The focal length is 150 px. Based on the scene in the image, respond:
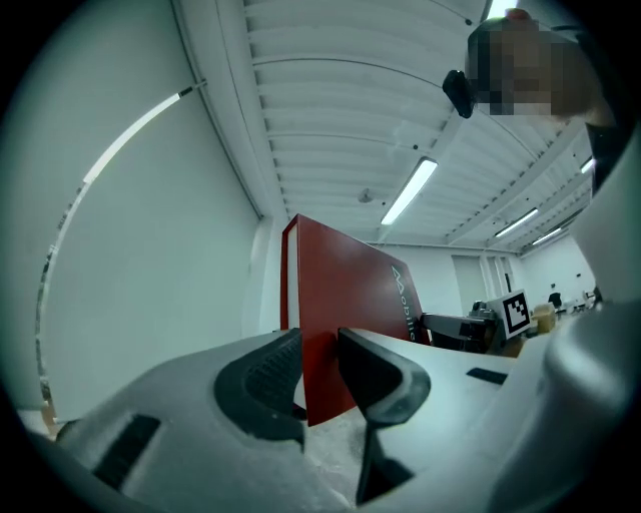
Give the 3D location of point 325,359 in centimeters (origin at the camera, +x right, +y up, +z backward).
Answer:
(0.4, -7.7, -9.9)

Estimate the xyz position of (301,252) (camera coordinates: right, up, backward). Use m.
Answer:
(-0.015, 0.001, -0.122)

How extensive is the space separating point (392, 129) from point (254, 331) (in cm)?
264.6

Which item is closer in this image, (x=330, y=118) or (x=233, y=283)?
(x=330, y=118)

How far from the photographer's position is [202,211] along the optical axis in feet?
3.102

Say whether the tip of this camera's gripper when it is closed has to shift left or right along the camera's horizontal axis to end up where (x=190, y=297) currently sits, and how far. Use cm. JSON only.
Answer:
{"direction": "left", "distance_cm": 89.7}

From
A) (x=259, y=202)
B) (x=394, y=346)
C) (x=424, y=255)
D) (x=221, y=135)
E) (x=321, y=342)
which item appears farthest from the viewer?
(x=424, y=255)

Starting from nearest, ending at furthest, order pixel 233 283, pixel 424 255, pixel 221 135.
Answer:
pixel 221 135 < pixel 233 283 < pixel 424 255

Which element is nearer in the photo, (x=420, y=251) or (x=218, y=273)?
(x=218, y=273)

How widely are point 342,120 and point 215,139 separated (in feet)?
3.781

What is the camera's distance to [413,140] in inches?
49.52

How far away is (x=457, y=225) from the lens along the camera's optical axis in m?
2.545

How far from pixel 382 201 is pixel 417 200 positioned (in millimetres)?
570

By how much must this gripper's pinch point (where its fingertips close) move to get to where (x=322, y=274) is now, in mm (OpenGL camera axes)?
(-6, 38, -13)

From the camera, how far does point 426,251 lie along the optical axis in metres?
3.045

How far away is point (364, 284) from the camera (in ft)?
0.464

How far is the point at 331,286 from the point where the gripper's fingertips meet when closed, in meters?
0.030

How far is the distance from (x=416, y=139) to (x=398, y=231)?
6.369ft

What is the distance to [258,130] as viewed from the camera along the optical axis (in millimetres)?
1152

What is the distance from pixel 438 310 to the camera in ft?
8.358

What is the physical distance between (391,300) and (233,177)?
5.699 ft

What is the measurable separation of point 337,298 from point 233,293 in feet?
5.437

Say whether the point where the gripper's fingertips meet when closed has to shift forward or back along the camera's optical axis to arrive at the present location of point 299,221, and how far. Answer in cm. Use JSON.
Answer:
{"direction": "forward", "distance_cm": 2.3}

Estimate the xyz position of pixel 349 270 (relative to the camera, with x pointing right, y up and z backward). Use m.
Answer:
(0.027, -0.014, -0.138)

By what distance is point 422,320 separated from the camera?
0.185 meters

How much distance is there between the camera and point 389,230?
2601 millimetres

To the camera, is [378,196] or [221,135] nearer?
[221,135]
